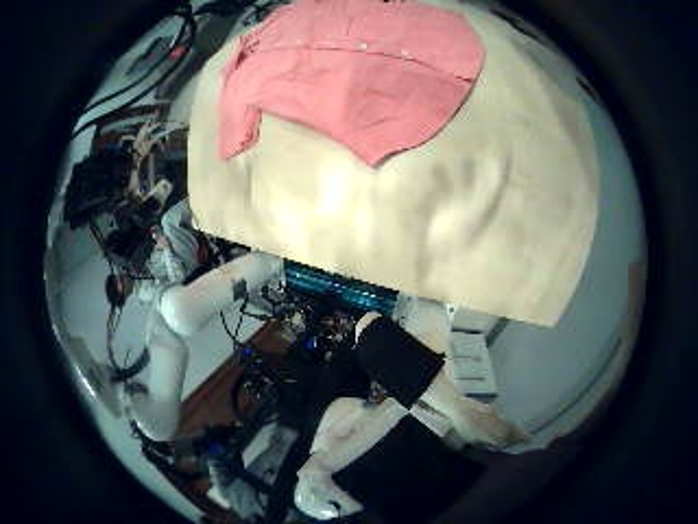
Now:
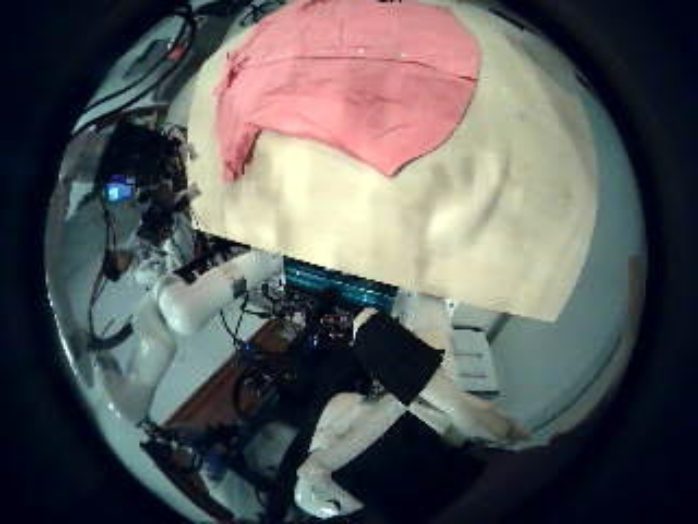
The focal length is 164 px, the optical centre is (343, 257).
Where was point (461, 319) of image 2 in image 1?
[461, 323]
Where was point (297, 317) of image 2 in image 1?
[297, 319]
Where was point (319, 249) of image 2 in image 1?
[318, 249]
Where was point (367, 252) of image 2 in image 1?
[367, 253]
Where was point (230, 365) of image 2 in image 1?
[228, 366]
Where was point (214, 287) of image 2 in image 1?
[214, 287]
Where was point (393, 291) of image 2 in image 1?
[394, 295]
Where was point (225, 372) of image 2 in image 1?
[224, 372]
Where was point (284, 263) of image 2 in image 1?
[284, 265]
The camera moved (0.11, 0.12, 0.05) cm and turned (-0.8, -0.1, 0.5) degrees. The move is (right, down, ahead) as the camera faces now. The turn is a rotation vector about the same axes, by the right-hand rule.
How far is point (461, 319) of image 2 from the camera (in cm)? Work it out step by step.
Match in image 1: (461, 323)
Lens distortion: too large to triangulate
Depth ≈ 96.5 cm
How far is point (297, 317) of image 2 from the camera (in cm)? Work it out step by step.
Match in image 1: (297, 319)
Lens distortion: small
Corrected for the turn = (297, 319) rotated by (0.8, 0.1, -0.5) degrees = (298, 317)
Disparity in x = 298 - 297 = 1 px, too small to triangulate
Depth ≈ 66.1 cm
